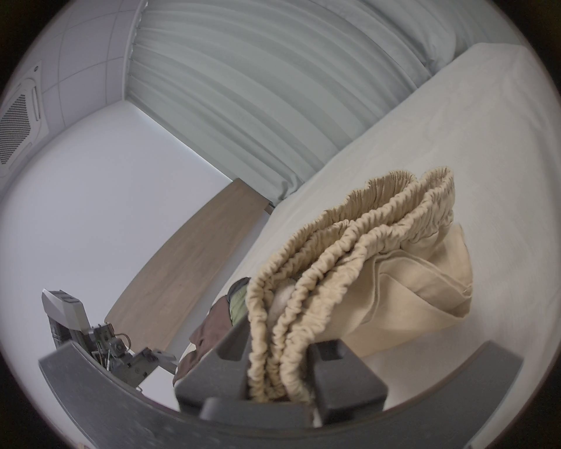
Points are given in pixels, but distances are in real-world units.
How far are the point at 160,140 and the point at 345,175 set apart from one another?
1.690 meters

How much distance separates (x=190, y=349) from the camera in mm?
536

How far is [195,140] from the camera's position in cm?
118.0

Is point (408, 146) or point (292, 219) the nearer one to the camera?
point (408, 146)

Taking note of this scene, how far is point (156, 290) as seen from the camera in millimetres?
694

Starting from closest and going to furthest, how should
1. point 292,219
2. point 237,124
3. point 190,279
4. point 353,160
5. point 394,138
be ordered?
point 394,138
point 353,160
point 292,219
point 190,279
point 237,124

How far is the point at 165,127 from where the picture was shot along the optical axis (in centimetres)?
115.4

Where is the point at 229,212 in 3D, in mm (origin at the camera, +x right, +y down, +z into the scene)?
(-398, -103, 1172)

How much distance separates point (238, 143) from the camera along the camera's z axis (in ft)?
3.665

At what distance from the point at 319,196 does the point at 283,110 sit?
2.228 feet

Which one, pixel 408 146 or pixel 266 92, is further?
pixel 266 92

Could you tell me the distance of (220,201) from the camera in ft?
3.850

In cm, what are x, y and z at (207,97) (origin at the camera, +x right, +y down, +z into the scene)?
(-56.9, -100.5, 90.0)

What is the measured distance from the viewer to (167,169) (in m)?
1.084

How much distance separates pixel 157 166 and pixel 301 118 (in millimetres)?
1234

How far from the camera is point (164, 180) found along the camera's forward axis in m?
1.035

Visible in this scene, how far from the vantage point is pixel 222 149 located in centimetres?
117.8

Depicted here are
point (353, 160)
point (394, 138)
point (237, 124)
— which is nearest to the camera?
point (394, 138)

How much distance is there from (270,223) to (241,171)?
56.9cm

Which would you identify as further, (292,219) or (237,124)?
(237,124)

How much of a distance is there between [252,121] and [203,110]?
47.6 centimetres

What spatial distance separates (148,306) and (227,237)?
2.242ft

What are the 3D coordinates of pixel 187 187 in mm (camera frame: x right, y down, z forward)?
(-767, -311, 1122)
